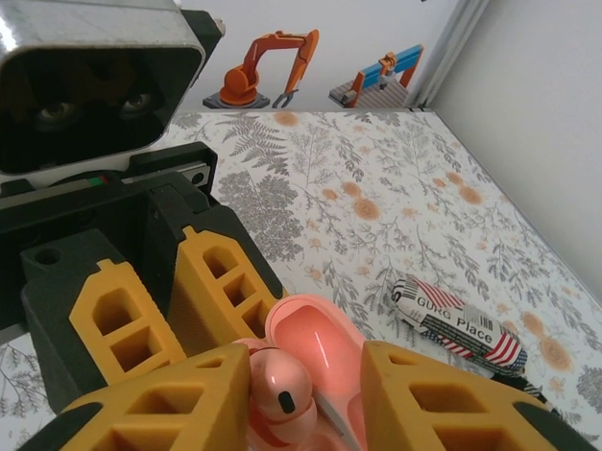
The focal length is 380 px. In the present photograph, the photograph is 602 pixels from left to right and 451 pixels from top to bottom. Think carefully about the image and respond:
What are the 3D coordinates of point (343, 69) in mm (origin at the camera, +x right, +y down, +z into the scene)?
(81, -297, 716)

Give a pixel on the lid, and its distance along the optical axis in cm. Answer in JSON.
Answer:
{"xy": [317, 344], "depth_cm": 10.5}

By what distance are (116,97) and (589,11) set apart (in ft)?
2.36

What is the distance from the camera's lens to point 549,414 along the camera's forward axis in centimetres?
6.1

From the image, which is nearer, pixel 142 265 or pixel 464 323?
pixel 142 265

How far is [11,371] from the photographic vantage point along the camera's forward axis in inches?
12.50

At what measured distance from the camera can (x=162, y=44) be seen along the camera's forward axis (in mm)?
75

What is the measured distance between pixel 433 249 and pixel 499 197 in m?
0.21

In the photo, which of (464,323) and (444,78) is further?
(444,78)

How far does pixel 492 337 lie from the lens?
16.07 inches

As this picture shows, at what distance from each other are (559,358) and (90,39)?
1.833 feet

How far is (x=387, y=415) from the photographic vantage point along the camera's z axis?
0.07 m

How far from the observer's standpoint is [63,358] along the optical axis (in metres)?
0.09

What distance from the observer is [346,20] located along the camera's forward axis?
639 mm

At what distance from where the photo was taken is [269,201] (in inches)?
20.01

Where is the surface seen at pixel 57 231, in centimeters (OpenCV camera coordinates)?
(-7.1, 0.2, 10.9)

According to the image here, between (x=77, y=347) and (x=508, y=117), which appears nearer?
(x=77, y=347)

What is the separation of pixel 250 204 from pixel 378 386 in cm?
43.4
